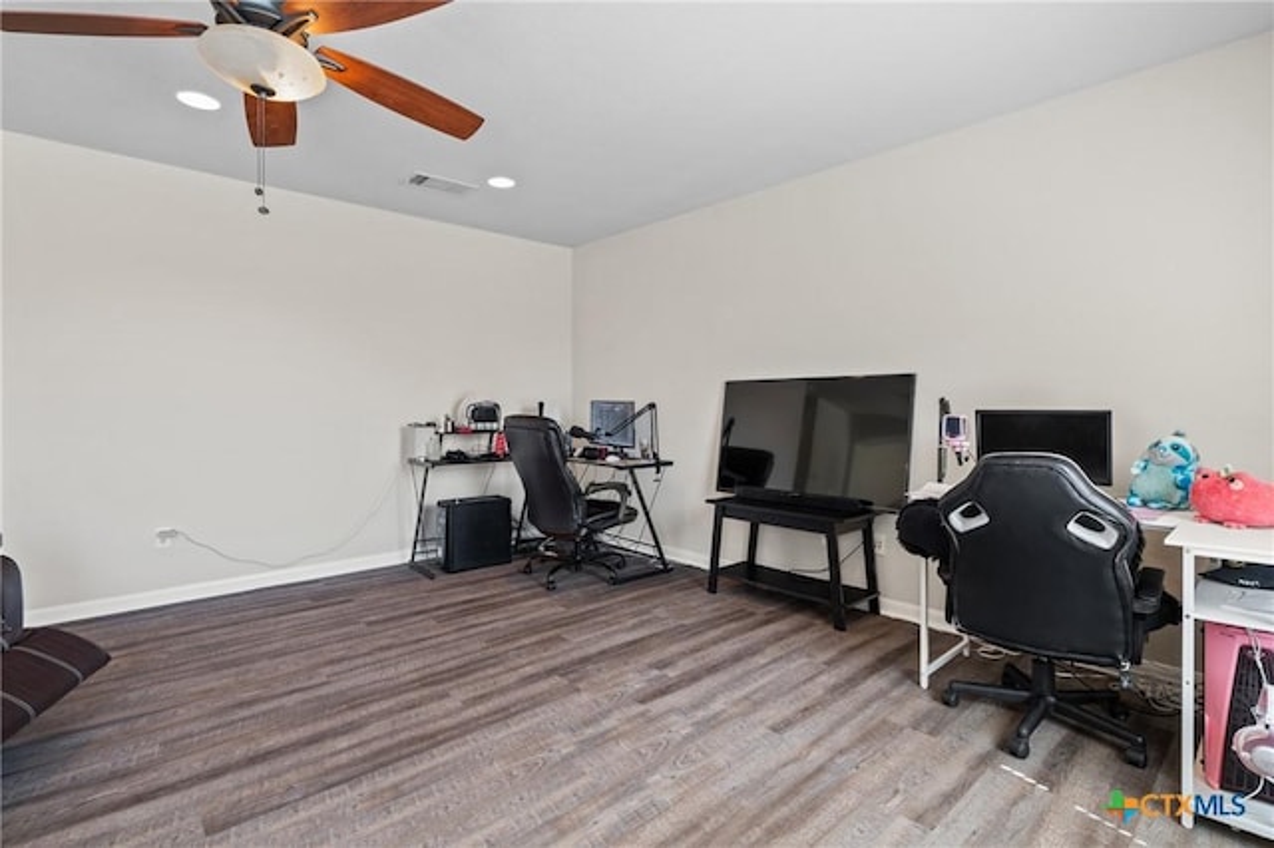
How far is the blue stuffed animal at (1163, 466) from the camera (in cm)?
239.1
